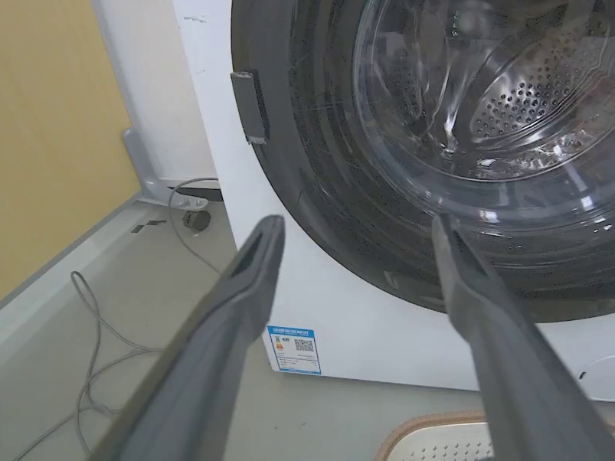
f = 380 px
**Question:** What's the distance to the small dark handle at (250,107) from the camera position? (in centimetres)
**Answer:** 30.7 centimetres

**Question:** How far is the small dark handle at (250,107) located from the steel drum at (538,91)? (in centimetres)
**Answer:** 26.5 centimetres

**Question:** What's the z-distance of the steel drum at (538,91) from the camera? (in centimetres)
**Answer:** 31.6 centimetres

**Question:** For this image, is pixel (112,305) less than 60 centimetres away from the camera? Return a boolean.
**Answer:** False

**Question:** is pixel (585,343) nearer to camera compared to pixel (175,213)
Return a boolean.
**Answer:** True

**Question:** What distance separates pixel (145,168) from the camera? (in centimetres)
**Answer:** 107.6 centimetres

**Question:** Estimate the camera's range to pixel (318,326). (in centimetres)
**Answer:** 52.2 centimetres

